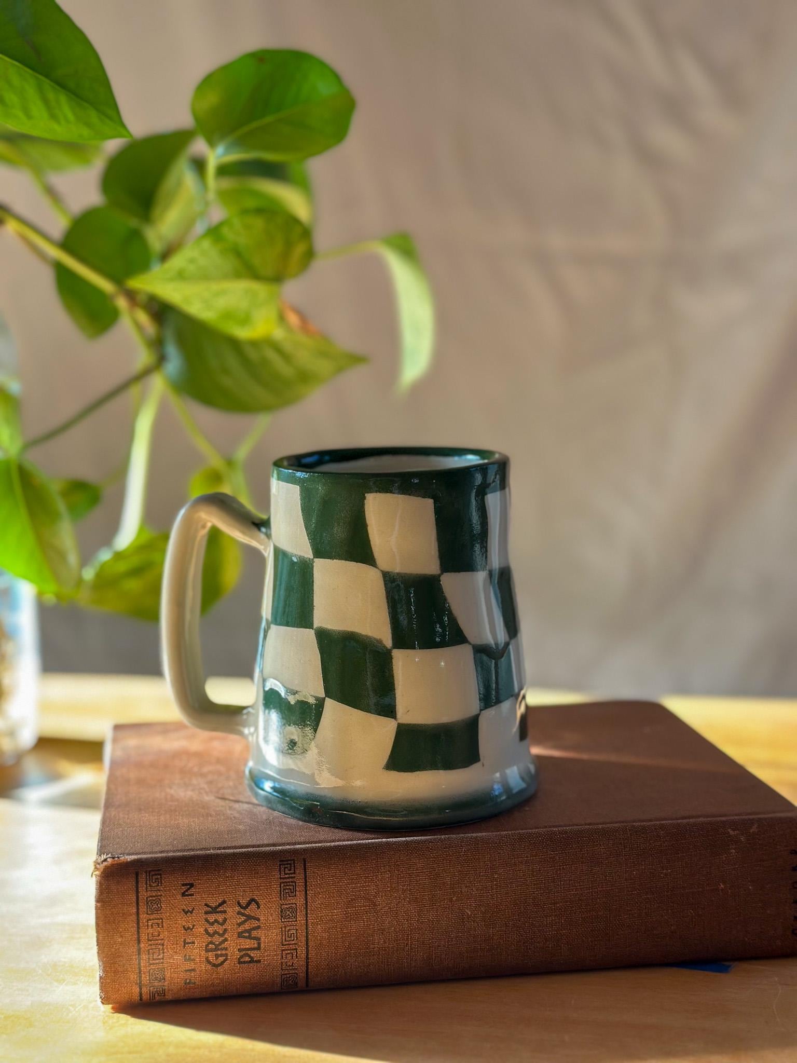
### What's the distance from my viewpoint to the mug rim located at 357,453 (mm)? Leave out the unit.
547

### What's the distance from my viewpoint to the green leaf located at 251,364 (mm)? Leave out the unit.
613

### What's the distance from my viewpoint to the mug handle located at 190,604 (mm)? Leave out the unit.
536

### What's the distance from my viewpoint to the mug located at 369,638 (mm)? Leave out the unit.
488

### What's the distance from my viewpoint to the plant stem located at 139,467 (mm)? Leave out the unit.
681

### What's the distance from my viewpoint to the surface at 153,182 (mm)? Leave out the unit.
630

